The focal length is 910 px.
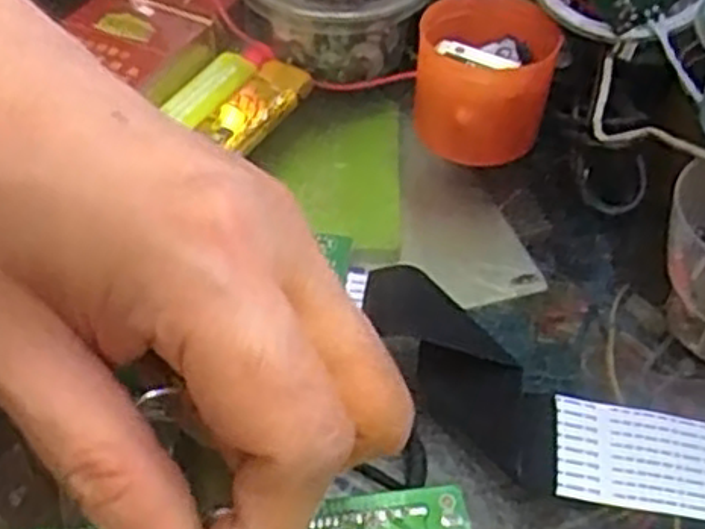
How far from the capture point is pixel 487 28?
14.07 inches

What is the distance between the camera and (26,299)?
0.179m

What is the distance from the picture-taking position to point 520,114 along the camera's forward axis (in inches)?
13.50

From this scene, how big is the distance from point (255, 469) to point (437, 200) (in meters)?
0.242

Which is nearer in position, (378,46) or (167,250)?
(167,250)

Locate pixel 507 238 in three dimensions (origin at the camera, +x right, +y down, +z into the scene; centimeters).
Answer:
(6.4, -1.1, 37.7)

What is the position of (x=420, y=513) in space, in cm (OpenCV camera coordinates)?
(1.7, 6.3, 22.8)

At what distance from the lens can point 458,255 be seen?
1.251 feet

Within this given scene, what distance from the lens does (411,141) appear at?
15.59 inches

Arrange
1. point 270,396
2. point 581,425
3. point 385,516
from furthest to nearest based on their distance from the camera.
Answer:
1. point 581,425
2. point 385,516
3. point 270,396

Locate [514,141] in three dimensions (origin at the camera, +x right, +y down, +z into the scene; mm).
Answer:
(62, -47, 352)

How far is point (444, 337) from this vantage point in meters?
0.267

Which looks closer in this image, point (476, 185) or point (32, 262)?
point (32, 262)

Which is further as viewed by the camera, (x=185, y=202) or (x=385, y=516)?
(x=385, y=516)

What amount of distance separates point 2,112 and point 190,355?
6.7 centimetres

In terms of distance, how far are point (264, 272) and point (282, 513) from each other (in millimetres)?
46

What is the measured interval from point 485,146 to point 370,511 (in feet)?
0.566

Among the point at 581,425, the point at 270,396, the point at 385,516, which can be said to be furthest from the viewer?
the point at 581,425

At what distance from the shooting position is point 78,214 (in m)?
0.170

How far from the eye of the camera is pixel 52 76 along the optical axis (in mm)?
196

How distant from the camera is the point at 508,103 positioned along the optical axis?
0.337 meters

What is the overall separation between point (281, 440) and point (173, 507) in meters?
0.031
